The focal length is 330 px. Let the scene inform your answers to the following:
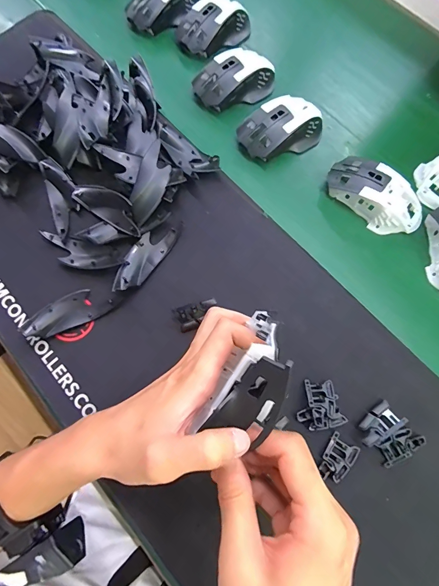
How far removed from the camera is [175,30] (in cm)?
46.7

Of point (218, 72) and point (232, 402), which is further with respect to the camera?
point (218, 72)

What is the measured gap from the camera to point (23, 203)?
15.23 inches

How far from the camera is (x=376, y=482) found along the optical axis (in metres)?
0.303

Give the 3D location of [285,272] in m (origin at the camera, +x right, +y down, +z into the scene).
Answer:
(0.071, -0.023, 0.355)

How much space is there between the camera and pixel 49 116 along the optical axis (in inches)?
15.25

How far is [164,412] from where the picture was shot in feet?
0.722

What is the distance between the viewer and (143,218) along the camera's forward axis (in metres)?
0.369

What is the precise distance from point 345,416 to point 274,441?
140mm

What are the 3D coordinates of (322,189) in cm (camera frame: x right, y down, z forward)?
(12.6, -12.6, 39.9)

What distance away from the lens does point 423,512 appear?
29.5 centimetres

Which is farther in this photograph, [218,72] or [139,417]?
[218,72]

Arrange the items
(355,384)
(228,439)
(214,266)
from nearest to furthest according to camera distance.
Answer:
(228,439) < (355,384) < (214,266)

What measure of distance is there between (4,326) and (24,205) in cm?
14.2

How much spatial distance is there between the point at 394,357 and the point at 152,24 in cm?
53.3

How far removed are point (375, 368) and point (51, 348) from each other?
12.89 inches

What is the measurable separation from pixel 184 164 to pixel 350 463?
1.162 feet

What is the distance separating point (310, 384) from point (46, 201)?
1.151 feet

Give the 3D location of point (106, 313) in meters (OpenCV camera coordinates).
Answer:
(-0.119, 0.021, 0.350)

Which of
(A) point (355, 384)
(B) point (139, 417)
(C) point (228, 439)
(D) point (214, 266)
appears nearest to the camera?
(C) point (228, 439)

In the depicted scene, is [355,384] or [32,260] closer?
[355,384]

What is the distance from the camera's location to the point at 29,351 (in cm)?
34.7

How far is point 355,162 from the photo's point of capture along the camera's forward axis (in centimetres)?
38.7
